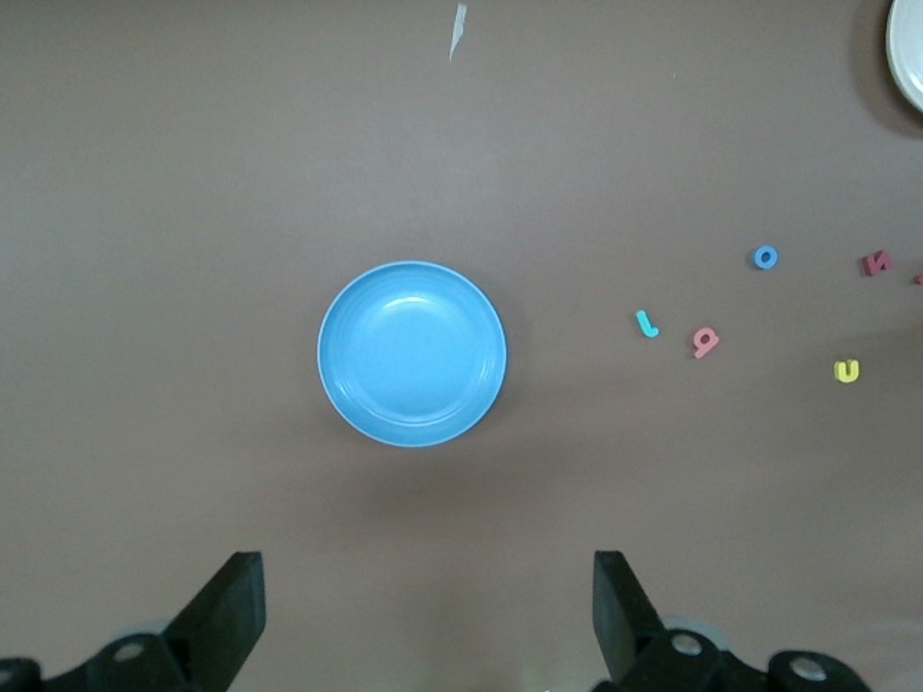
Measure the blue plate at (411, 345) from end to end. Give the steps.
True size ≈ 19.6 cm
Edge pixels: (318, 353), (505, 353)
Size in pixels = 505 - 318 = 187 px
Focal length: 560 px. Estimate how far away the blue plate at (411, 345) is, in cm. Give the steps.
Depth = focal length · true size / size in pixels = 560 · 19.6 / 187 = 58.7 cm
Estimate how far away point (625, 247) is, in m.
0.600
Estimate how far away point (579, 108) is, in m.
0.575
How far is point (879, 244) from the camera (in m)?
0.609
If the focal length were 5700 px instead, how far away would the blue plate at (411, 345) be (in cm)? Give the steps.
Depth = focal length · true size / size in pixels = 5700 · 19.6 / 187 = 597.4 cm
